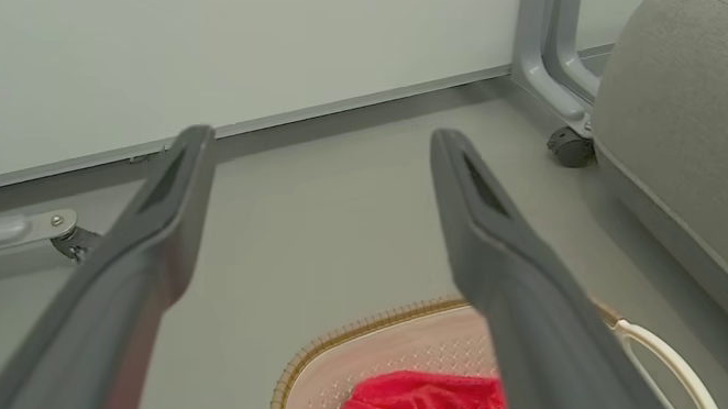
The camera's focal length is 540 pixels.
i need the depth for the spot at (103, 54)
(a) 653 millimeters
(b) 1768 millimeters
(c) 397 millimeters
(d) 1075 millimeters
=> (a)
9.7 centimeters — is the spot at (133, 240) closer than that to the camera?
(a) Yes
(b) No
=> (a)
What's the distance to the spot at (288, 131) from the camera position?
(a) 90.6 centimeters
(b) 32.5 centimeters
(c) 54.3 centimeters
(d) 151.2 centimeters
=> (a)
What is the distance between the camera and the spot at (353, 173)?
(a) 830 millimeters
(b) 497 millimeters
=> (a)
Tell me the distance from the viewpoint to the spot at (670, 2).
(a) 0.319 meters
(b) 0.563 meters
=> (b)
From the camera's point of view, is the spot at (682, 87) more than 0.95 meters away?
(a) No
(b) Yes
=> (a)
